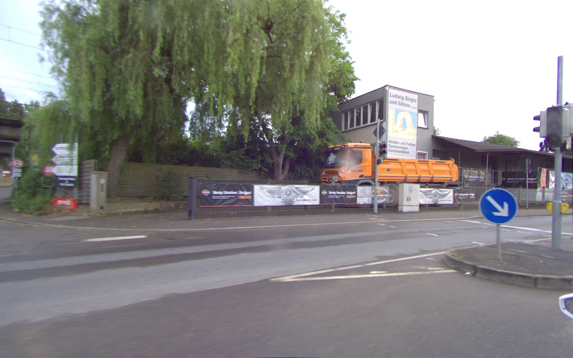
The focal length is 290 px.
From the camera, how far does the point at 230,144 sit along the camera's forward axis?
23.1 metres

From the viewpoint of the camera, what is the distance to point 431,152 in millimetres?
24660

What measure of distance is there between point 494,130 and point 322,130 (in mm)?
66440

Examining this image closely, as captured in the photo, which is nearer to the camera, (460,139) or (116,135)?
(116,135)

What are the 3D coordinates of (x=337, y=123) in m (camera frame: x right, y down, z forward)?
(4.45, -5.01, 26.76)

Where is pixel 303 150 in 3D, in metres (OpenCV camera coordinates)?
(1.29, -2.66, 26.54)

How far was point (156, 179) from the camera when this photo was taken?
55.5ft

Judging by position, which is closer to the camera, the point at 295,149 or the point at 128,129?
the point at 128,129

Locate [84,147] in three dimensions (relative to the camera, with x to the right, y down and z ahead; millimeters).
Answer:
(-9334, -1487, 13450)

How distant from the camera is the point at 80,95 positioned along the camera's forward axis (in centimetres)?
1078

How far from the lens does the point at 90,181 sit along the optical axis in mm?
12450

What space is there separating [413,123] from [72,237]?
2238 cm

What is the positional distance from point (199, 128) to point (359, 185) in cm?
949

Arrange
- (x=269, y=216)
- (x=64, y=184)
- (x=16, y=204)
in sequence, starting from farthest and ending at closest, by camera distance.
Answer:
(x=16, y=204) → (x=64, y=184) → (x=269, y=216)

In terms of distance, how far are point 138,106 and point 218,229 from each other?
5782mm

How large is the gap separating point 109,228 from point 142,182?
28.1 feet

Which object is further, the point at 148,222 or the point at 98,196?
the point at 98,196

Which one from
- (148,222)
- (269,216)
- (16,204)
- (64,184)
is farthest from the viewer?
(16,204)

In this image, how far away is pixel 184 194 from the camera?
1836 centimetres

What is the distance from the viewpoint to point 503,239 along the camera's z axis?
8396 mm

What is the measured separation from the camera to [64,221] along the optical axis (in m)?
10.5

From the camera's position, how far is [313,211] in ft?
41.4

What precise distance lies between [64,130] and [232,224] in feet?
34.8
